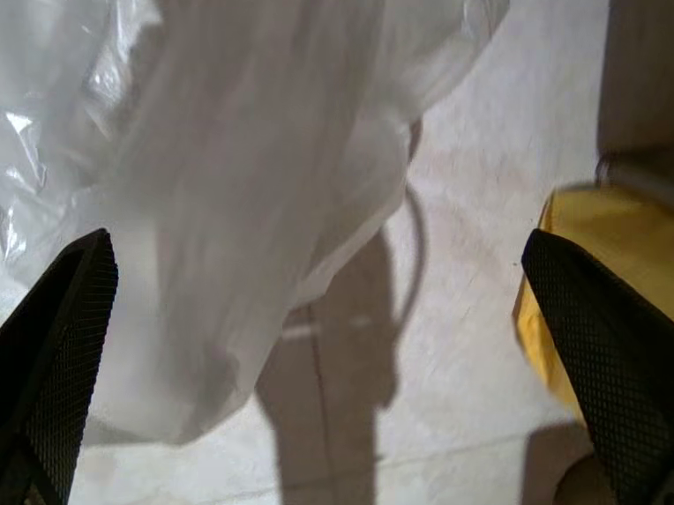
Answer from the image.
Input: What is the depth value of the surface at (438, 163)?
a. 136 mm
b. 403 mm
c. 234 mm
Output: b
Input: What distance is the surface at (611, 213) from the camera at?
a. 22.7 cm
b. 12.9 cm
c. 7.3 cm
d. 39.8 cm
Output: d
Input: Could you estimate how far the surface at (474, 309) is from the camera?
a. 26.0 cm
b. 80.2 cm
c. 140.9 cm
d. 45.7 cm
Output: d
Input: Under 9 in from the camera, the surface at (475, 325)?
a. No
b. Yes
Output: a
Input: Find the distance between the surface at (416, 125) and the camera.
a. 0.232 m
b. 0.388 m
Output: b
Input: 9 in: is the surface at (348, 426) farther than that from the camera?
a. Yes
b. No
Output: a
